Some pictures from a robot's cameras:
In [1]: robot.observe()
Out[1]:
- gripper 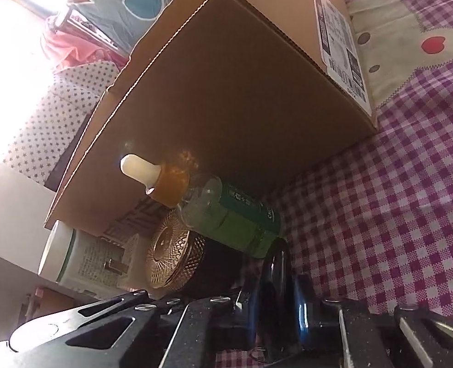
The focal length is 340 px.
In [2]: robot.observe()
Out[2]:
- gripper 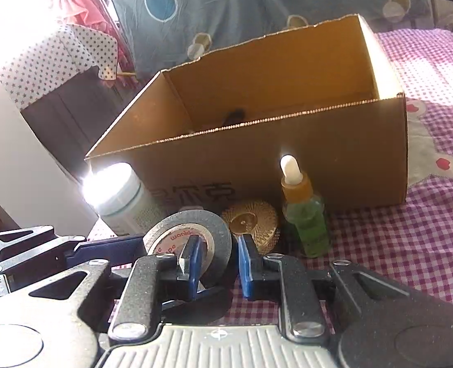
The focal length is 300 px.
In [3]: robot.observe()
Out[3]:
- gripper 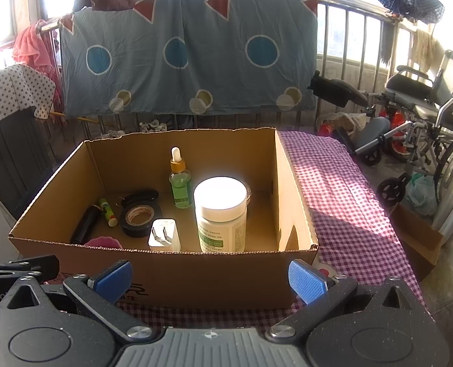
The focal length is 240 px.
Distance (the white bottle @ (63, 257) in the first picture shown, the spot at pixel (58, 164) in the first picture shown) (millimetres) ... 986
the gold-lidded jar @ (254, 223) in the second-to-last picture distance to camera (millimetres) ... 235
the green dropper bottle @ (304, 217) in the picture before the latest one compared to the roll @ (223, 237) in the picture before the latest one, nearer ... roll
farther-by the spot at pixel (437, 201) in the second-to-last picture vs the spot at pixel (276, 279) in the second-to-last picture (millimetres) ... 126
